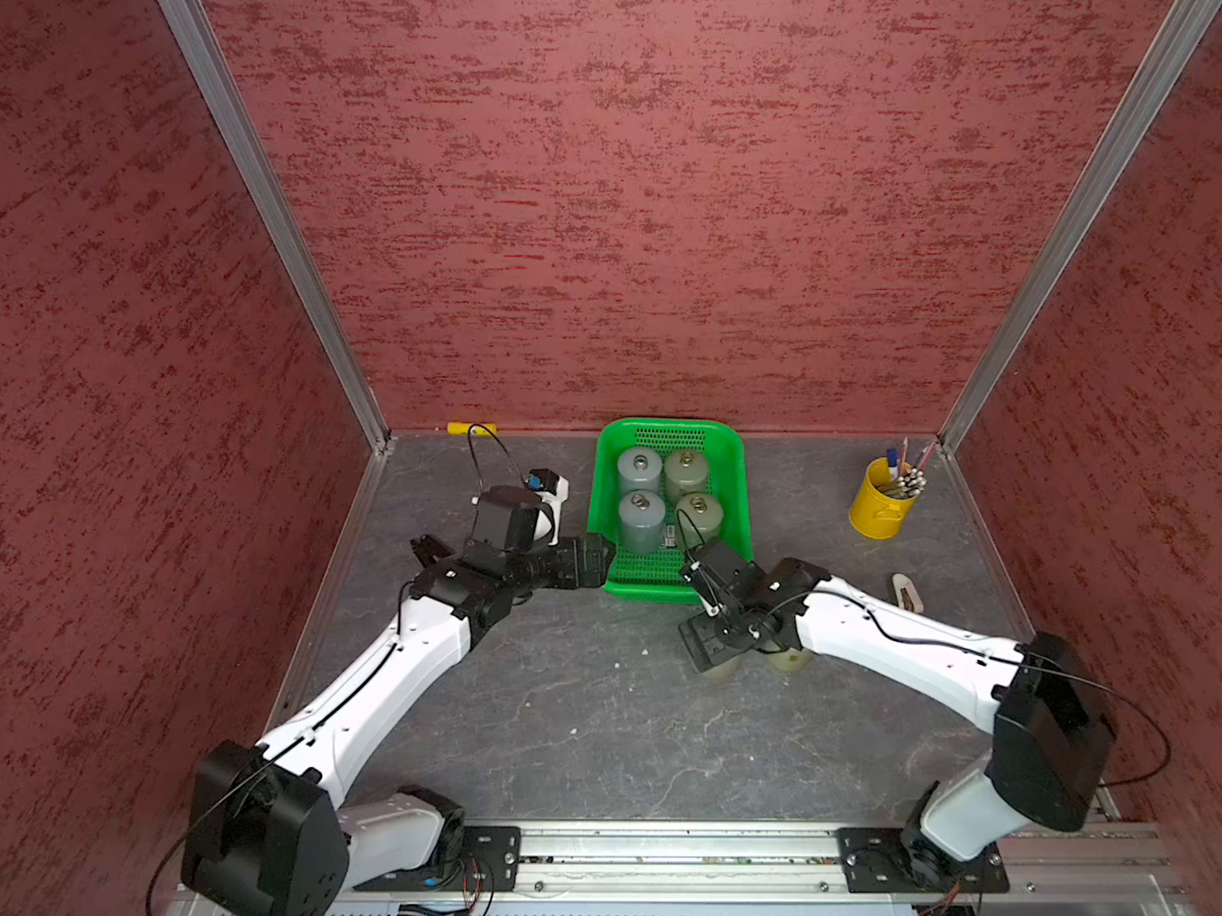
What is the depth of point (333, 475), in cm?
110.5
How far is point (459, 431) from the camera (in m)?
1.251
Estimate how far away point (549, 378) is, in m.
1.162
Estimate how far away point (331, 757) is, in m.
0.426
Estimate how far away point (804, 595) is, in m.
0.580
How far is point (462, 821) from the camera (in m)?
0.696
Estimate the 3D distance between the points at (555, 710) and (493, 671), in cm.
11.5
